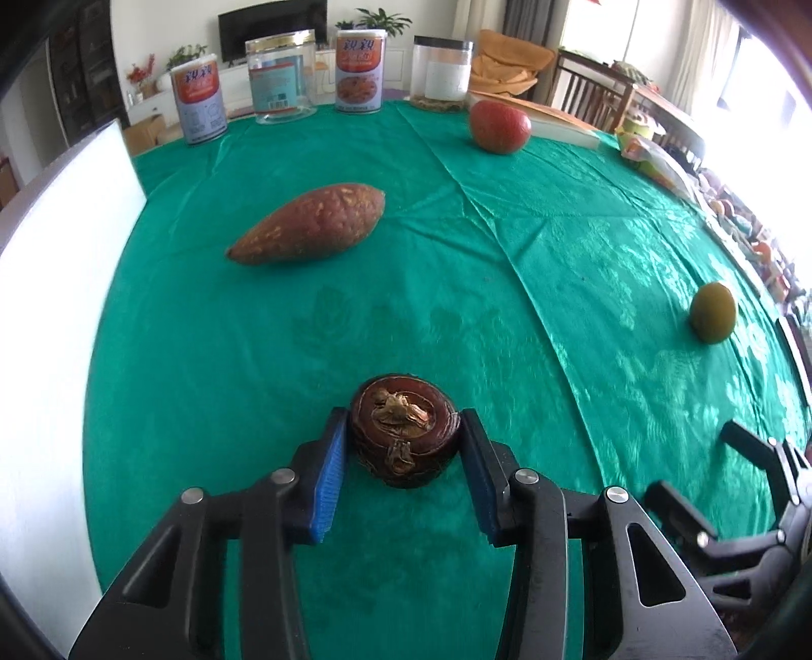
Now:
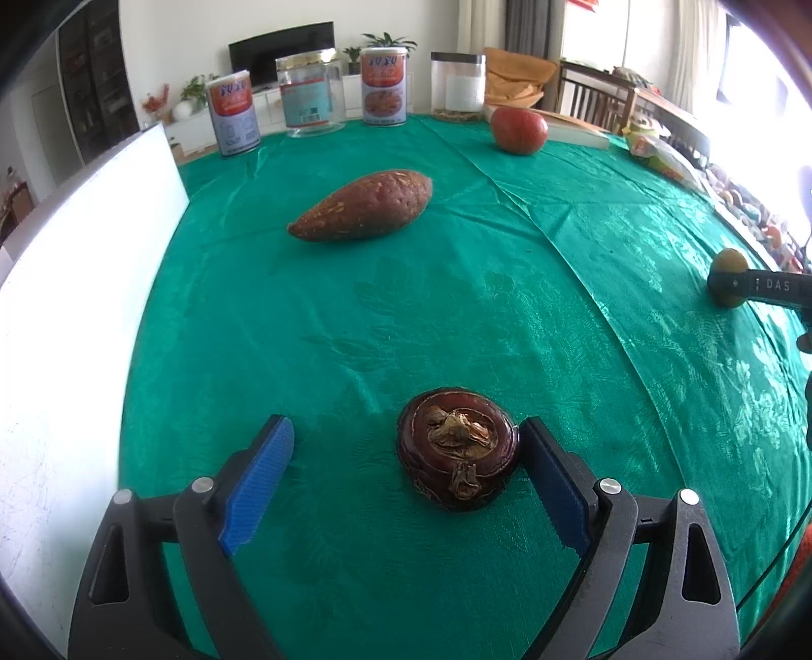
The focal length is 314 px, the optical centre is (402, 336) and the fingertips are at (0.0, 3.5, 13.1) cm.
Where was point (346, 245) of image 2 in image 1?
[289, 269]
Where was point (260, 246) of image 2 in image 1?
[203, 265]
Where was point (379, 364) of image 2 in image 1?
[307, 416]
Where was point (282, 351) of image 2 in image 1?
[217, 394]
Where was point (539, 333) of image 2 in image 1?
[482, 386]
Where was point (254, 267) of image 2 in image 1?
[195, 291]
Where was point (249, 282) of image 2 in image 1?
[190, 310]
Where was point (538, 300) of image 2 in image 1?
[487, 343]
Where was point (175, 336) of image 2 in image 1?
[124, 367]
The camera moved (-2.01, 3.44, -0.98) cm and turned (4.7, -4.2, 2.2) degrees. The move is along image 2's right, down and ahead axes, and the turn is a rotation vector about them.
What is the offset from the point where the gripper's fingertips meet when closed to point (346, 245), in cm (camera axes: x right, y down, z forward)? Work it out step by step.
Same point in image 1: (289, 269)
Lens distortion: small
With the camera's turn undone = (289, 269) rotated by (-4.7, 4.2, -2.2) degrees = (314, 301)
Parallax in y = 301 - 245 = 56 px
Pixels from centre = 301 - 336 = -35 px
Depth = (focal length · move down - pixels from centre · move ahead) / parallax = (314 · 3.44 - (-35) · (-0.98)) / 56 = (1080.16 - 34.3) / 56 = 1045.86 / 56 = 18.7 cm
Right of the camera ≈ -3.4 cm
Down from the camera ≈ -5.7 cm
Offset = (right, down, depth) - fingertips = (-3.4, -5.7, 18.7) - (0.0, 3.5, 13.1) = (-3.4, -9.2, 5.6) cm
Is that point where the fingertips would close? no
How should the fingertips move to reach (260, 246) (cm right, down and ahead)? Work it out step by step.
Same point in image 1: (203, 265)
Lens distortion: significant, but it mostly cancels in the depth
With the camera's turn undone = (203, 265) rotated by (-4.7, 4.2, -2.2) degrees = (234, 301)
Parallax in y = 301 - 246 = 55 px
Pixels from centre = 301 - 336 = -35 px
Depth = (focal length · move down - pixels from centre · move ahead) / parallax = (314 · 3.44 - (-35) · (-0.98)) / 55 = (1080.16 - 34.3) / 55 = 1045.86 / 55 = 19.0 cm
Right of the camera ≈ -9.5 cm
Down from the camera ≈ -6.0 cm
Offset = (right, down, depth) - fingertips = (-9.5, -6.0, 19.0) - (0.0, 3.5, 13.1) = (-9.5, -9.5, 5.9) cm
Is that point where the fingertips would close? no
